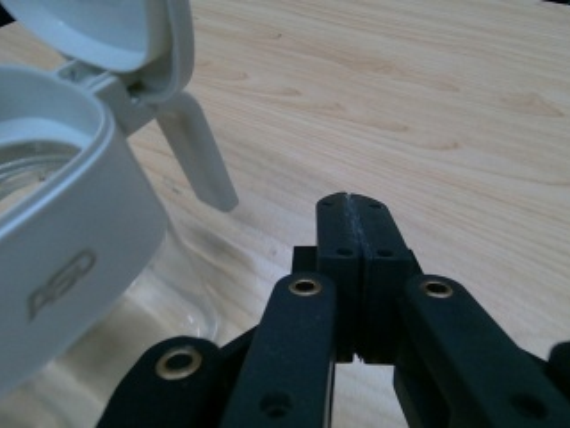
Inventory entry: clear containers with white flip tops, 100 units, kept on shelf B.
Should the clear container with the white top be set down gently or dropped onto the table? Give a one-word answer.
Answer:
Gently
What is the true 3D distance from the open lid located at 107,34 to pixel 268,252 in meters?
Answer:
0.116
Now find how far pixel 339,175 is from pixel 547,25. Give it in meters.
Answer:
0.254
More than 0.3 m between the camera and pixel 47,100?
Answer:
No
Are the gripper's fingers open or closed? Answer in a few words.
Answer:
The gripper is closed.
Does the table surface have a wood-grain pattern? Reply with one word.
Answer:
Yes
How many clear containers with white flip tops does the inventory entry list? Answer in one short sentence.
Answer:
The entry lists 100 units.
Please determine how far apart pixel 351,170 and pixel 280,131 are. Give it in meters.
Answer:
0.060
